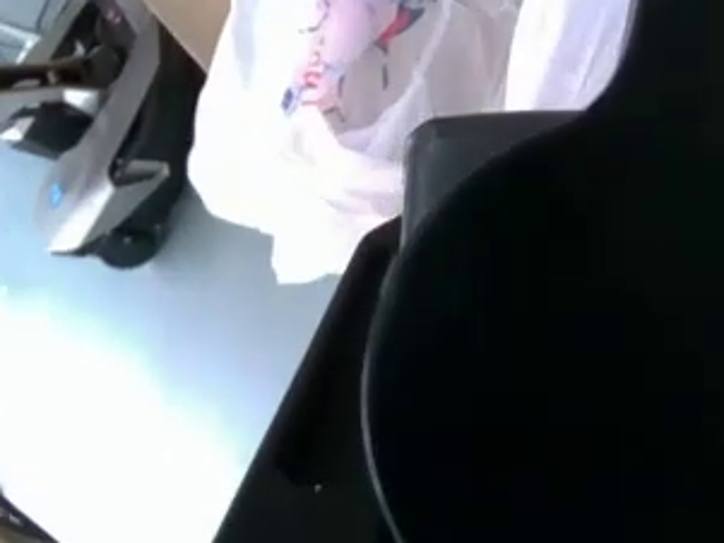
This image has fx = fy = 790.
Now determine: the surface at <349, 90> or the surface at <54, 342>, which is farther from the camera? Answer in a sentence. Between the surface at <349, 90> and the surface at <54, 342>, the object deeper in the scene is the surface at <54, 342>.
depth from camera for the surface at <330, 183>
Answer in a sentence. From the viewpoint of this photo, the surface at <330, 183> is 0.43 metres away.
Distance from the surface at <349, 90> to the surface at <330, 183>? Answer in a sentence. Going straight from the surface at <330, 183> to the surface at <349, 90> covers 0.08 metres.
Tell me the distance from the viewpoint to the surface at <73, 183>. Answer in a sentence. Measured from the camera, the surface at <73, 183> is 1.72 metres away.
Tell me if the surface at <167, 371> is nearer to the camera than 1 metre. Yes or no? No
